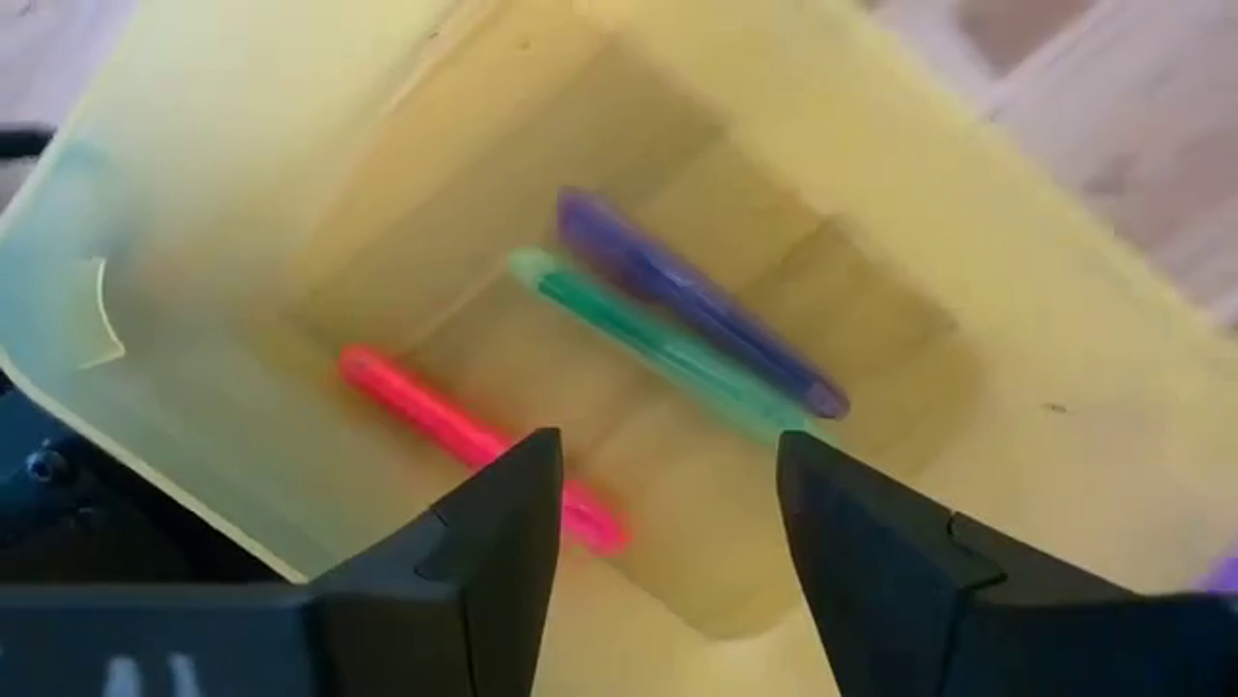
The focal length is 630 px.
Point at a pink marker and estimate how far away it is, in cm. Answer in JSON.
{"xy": [401, 393], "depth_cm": 16.5}
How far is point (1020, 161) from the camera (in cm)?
15.8
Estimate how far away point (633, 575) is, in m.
0.181
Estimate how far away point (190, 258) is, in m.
0.161
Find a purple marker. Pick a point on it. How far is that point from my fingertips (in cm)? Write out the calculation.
Where the fingertips would meet: pixel (681, 464), depth ≈ 11.0 cm
Purple marker: pixel (647, 270), depth ≈ 16.1 cm
Forward = object depth - fingertip depth = 16.1 - 11.0 = 5.1 cm
Right of the fingertips ≈ -0.4 cm
Down from the fingertips ≈ -4.1 cm
Total distance = √(forward² + right² + down²) = √(5.1² + (-0.4)² + (-4.1)²) = 6.6 cm
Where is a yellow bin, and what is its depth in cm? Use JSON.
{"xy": [316, 153], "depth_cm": 15.8}
